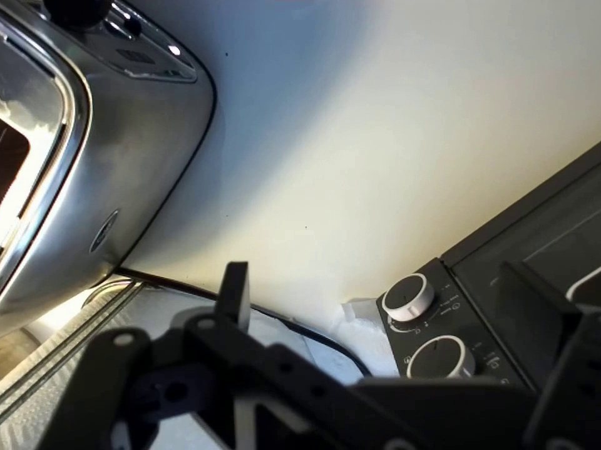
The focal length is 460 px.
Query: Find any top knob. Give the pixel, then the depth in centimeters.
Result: x=406, y=297, 36.1 cm
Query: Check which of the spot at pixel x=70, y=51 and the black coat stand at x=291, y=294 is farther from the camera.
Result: I'd need a view that shows the black coat stand, and this one doesn't.
